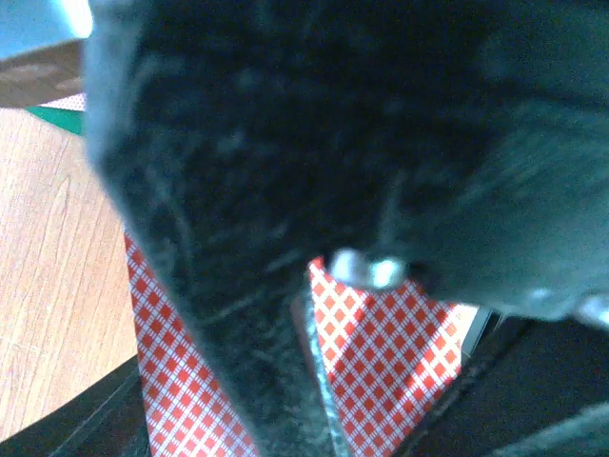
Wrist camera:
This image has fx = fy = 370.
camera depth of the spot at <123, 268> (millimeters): 290
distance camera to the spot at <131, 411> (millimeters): 65
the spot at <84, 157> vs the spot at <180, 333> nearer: spot at <180, 333>
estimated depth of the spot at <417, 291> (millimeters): 70
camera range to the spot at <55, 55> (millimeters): 74
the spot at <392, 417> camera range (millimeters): 72
